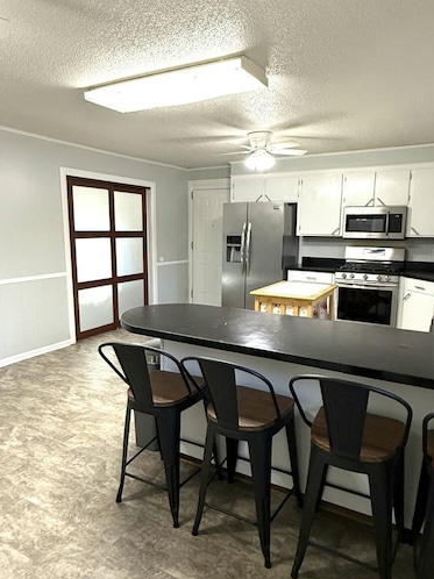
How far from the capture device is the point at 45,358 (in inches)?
173

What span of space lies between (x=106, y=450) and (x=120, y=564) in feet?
3.11

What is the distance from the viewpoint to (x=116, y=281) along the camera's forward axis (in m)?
5.53

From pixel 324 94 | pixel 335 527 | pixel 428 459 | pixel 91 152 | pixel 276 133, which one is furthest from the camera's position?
pixel 91 152

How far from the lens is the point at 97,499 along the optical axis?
2.16 meters

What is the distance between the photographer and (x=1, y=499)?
85.7 inches

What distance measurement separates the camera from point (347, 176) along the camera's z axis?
4900mm

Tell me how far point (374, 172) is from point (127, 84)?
131 inches

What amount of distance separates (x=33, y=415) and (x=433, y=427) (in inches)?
111

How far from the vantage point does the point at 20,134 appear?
4.08 metres

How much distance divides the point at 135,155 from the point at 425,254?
3973 mm

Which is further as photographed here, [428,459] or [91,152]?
[91,152]

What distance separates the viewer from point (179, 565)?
67.7 inches

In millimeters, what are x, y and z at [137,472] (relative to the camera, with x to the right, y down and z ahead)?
(-475, 1114, 2380)

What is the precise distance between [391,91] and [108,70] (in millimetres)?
1949

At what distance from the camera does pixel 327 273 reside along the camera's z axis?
4.94 metres

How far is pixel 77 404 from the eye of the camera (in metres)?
3.30

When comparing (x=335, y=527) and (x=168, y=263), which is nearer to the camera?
(x=335, y=527)

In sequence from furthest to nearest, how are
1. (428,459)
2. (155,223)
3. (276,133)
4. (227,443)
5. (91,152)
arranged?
1. (155,223)
2. (91,152)
3. (276,133)
4. (227,443)
5. (428,459)

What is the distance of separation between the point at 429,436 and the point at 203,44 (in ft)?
7.23

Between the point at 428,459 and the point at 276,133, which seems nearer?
the point at 428,459

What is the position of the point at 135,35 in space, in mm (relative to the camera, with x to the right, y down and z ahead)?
(-414, -1306, 2022)

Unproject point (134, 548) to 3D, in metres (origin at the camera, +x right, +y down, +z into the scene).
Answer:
(-0.38, 1.20, 1.82)
